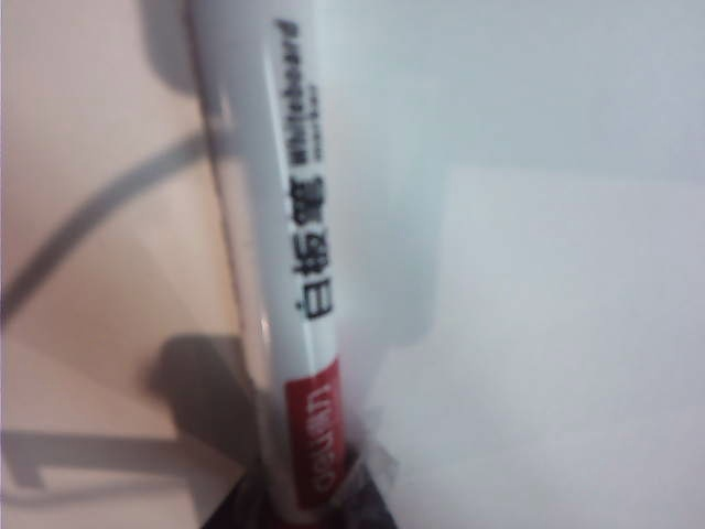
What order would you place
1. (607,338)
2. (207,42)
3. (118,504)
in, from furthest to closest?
(118,504)
(607,338)
(207,42)

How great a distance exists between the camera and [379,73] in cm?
6.8

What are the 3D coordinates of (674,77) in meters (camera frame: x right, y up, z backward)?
(0.042, 0.025, -0.067)

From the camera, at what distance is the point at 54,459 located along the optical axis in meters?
0.104

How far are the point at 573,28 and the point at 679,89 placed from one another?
17 millimetres

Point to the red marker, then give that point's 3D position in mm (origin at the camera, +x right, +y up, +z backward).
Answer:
(292, 277), at (-10, -2, -73)

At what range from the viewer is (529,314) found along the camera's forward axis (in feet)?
0.277

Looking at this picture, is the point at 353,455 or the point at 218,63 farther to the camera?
the point at 353,455

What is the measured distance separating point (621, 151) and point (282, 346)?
5.7cm

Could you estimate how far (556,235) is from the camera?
0.078m

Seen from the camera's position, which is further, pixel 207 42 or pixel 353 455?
pixel 353 455

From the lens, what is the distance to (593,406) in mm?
93

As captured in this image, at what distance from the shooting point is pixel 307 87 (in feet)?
0.222

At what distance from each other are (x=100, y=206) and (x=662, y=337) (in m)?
0.094

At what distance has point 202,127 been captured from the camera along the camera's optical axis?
7.2 cm

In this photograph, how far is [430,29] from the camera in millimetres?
65

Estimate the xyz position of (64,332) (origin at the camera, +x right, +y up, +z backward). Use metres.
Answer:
(-0.052, -0.012, -0.089)

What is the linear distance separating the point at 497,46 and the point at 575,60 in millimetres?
10
